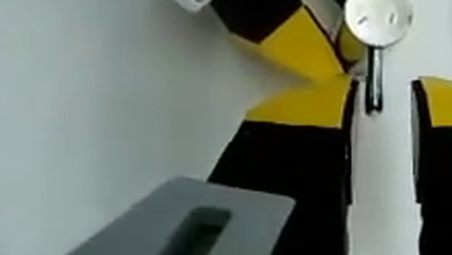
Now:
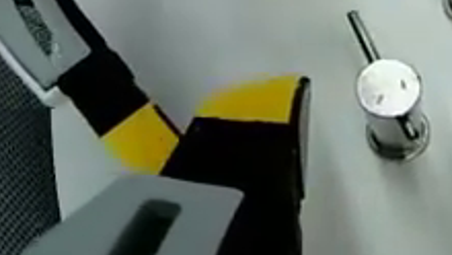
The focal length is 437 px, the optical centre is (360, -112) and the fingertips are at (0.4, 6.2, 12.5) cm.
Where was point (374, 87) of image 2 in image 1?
[362, 6]
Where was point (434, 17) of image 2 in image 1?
out of view
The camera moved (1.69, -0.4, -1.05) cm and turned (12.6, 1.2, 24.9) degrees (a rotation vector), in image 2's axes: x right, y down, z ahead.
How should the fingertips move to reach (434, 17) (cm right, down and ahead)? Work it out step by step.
In image 1: out of view, so can't triangulate
Estimated depth ≈ 20.4 cm
Right of the camera ≈ 3.6 cm
Down from the camera ≈ 6.3 cm
From the fingertips = (right, down, depth) - fingertips = (3.6, 6.3, 20.4) - (0.4, 6.2, 12.5) = (3.2, 0.1, 7.9) cm
If I closed now, would that point be between the fingertips? no
